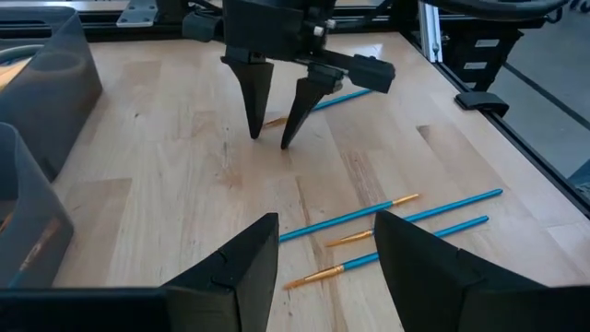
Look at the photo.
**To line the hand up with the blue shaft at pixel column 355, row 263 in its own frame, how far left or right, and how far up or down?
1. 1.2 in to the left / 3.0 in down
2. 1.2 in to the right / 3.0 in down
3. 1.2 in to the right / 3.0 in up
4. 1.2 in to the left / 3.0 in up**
2

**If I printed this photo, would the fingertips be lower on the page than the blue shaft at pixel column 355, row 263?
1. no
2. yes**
1

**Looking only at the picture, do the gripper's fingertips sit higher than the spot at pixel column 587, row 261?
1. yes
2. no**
1

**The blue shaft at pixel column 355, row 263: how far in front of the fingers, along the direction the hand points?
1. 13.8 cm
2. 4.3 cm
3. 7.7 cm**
3

